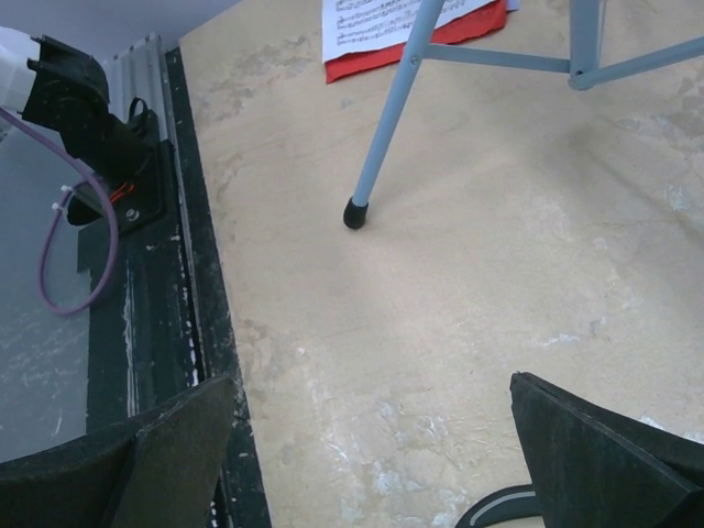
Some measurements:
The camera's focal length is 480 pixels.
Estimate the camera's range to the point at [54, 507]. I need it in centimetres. ~7 cm
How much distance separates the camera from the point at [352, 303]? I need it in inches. ~15 in
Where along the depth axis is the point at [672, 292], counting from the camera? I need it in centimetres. ~30 cm
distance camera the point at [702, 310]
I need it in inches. ~11 in
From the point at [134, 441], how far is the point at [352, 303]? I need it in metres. ~0.31 m
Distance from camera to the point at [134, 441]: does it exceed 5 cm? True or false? true
